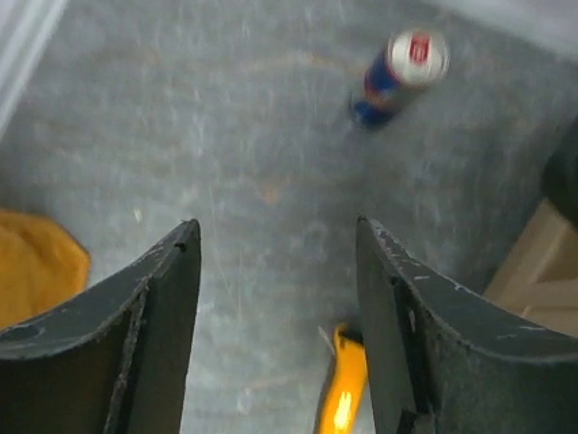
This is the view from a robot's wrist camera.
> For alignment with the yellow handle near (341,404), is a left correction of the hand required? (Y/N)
N.
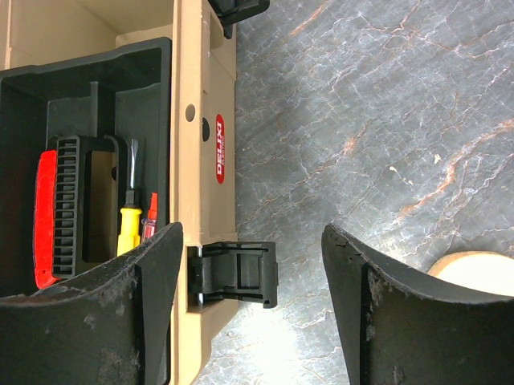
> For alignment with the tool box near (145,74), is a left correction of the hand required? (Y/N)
Y.
